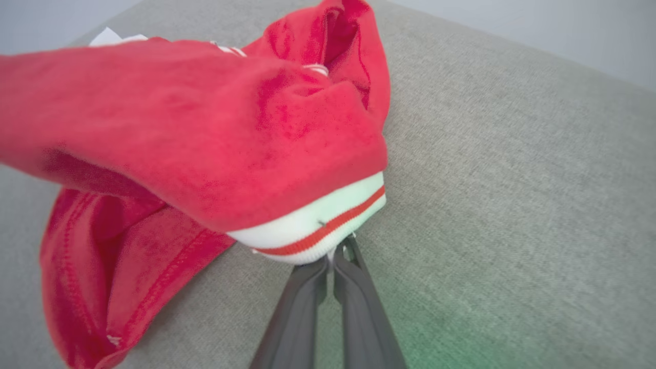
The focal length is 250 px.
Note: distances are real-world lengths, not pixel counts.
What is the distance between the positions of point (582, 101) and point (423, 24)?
0.473ft

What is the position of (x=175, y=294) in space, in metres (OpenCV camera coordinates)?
(-0.076, 0.055, 0.125)

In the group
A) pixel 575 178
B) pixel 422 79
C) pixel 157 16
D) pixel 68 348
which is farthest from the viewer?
pixel 157 16

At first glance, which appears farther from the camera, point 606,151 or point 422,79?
point 422,79

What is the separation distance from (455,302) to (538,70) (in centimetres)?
18.8

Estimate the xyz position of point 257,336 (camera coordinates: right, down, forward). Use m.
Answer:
(-0.031, 0.067, 0.111)

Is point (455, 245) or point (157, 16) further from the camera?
point (157, 16)

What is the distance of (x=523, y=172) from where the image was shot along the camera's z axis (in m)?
0.13

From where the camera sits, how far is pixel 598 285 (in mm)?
104

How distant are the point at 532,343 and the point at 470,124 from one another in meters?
0.12

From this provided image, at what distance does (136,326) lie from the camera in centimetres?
10.5

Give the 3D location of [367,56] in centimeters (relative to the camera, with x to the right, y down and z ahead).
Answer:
(1.9, -6.3, 12.5)

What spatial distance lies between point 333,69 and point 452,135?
0.262ft

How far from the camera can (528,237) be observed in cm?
11.7

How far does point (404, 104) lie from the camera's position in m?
0.17

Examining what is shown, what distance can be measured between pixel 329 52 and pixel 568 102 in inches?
6.35

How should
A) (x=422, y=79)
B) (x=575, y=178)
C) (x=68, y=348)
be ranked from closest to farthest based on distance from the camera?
(x=68, y=348), (x=575, y=178), (x=422, y=79)

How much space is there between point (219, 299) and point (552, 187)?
176 millimetres

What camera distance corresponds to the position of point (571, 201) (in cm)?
12.3

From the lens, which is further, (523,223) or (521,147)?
(521,147)

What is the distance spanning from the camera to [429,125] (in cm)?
15.8

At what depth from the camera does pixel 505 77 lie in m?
0.18

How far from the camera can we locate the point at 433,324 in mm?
104
